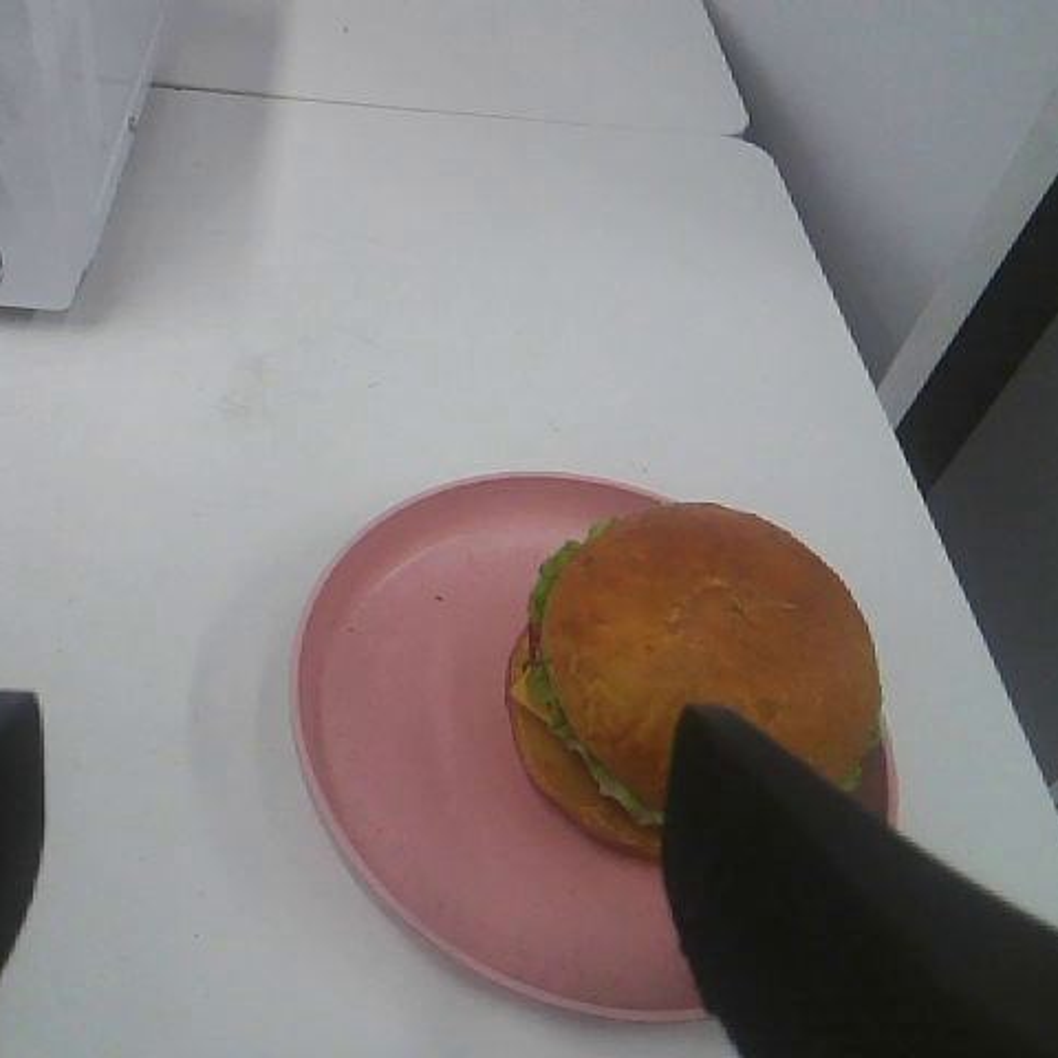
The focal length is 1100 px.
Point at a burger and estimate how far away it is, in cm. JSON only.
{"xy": [699, 662], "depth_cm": 30.8}
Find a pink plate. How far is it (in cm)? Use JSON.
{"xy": [413, 726], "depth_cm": 38.7}
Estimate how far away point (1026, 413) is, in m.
0.606
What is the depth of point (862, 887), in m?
0.087
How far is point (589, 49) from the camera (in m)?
0.767
